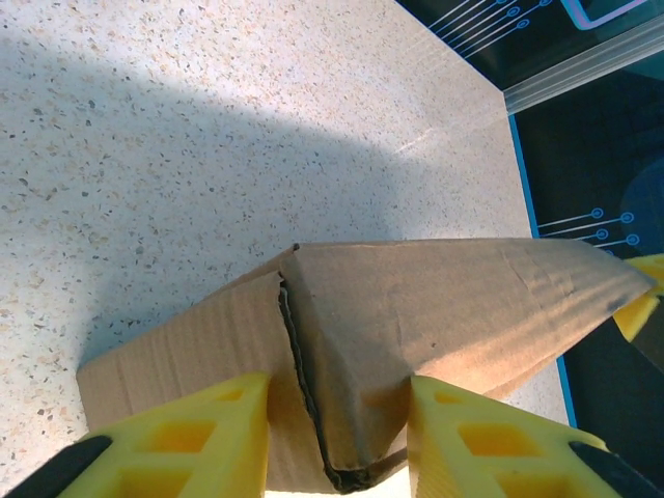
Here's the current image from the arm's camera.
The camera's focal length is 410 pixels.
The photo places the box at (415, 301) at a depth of 0.11m.
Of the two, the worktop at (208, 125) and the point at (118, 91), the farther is the worktop at (208, 125).
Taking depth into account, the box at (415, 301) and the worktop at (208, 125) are 0.21m apart.
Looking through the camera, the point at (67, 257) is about 0.20m away.
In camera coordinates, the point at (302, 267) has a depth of 0.09m.
